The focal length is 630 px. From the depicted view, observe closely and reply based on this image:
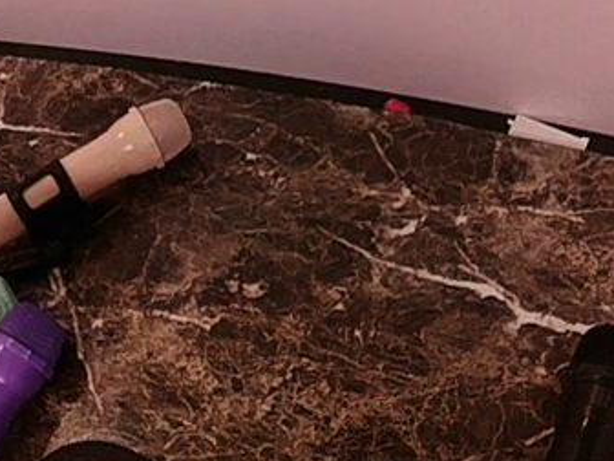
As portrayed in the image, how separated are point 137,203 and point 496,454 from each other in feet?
0.984

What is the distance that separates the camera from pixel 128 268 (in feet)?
1.393

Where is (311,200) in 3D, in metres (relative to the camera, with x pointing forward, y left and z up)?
(0.435, -0.003, 0.021)

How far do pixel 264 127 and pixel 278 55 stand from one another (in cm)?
7.6

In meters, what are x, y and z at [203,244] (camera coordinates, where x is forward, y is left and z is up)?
(0.426, 0.071, -0.010)

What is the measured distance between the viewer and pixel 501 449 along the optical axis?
32.8 cm

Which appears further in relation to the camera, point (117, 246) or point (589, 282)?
point (117, 246)

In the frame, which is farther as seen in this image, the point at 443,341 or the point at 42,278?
the point at 42,278

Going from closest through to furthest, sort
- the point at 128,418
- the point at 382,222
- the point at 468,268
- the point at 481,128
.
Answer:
the point at 128,418, the point at 468,268, the point at 382,222, the point at 481,128

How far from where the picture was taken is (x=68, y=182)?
1.370 ft

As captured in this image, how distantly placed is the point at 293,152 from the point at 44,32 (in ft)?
1.064

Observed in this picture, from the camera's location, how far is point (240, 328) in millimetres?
390

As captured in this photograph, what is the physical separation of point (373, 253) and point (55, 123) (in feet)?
0.994

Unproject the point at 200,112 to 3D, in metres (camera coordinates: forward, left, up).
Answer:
(0.495, 0.087, 0.094)

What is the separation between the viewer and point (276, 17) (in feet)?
1.572

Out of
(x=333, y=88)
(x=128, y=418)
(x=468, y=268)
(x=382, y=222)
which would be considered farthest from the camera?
(x=333, y=88)

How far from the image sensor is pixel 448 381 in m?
0.354

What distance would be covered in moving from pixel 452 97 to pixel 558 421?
0.278 m

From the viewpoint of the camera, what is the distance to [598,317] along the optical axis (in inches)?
14.19

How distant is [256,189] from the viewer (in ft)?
1.463

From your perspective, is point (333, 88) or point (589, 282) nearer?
point (589, 282)

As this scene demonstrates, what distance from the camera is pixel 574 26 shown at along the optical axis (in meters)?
0.388

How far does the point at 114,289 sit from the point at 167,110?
0.132m
